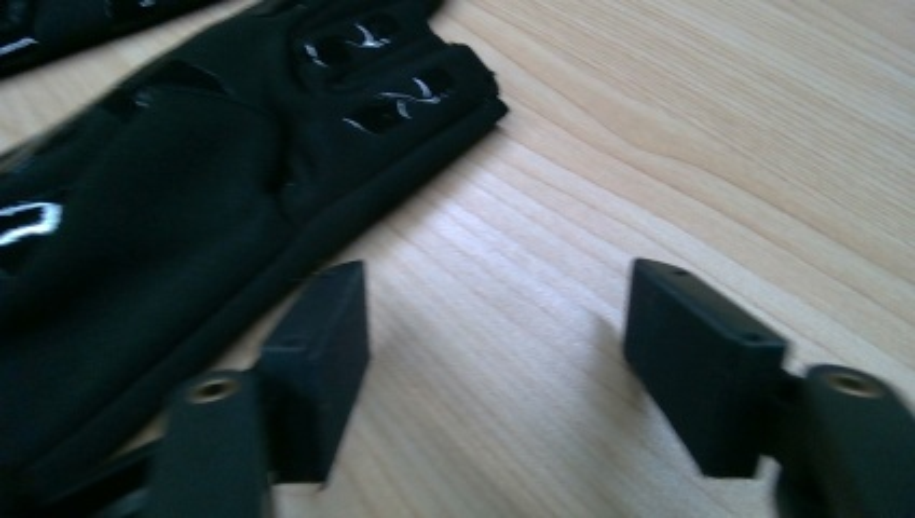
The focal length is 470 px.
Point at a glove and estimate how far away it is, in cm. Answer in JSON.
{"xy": [193, 195], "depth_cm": 11.2}
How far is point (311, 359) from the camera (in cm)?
6.3
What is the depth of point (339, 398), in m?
0.072
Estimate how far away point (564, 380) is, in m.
0.106
